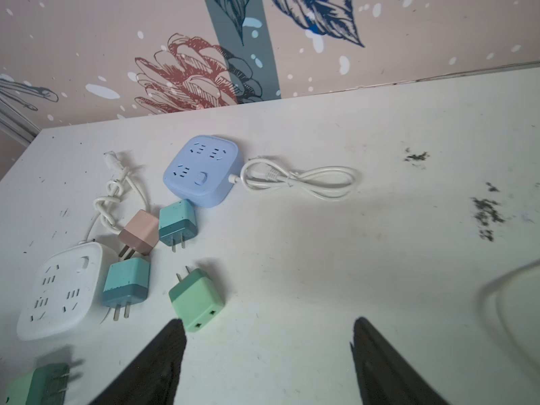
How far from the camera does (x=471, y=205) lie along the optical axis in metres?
0.246

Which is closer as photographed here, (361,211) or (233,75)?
(361,211)

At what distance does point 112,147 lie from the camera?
44.1 centimetres

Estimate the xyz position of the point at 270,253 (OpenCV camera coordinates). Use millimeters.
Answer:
(0, 56, 269)

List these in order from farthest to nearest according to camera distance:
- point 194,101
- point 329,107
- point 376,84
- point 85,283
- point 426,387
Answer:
point 194,101 > point 376,84 > point 329,107 > point 85,283 > point 426,387

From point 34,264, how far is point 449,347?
0.526 metres

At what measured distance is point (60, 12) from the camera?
0.358 meters

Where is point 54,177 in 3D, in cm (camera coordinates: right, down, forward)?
(-41.8, -4.7, 43.7)

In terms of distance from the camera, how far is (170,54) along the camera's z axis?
0.395 metres

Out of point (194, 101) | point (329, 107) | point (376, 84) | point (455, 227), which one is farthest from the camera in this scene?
point (194, 101)

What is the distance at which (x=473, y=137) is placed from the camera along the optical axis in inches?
11.20

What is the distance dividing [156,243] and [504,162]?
436 millimetres

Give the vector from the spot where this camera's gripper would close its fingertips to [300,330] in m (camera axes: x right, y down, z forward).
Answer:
(0.031, 0.068, 0.129)

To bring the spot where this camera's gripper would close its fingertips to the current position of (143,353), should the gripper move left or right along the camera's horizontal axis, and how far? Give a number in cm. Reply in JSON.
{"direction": "left", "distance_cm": 3.9}

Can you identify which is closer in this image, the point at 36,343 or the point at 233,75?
the point at 36,343

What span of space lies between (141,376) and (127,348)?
24.5 centimetres

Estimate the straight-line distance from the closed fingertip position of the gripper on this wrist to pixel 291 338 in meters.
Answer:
0.149

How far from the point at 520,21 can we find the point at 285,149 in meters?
0.355

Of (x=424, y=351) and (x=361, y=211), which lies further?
(x=361, y=211)

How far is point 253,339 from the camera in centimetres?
23.0

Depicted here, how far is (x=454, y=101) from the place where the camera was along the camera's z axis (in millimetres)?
318

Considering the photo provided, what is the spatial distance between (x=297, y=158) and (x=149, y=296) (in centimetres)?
25.5

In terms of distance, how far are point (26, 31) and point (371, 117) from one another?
0.595 meters

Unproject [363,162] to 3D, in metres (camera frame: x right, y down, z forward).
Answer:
(0.125, -0.050, 0.302)

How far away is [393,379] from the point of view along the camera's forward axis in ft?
0.216

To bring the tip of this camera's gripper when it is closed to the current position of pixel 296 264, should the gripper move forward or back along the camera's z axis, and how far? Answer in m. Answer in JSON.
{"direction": "forward", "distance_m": 0.161}

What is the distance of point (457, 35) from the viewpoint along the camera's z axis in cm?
32.7
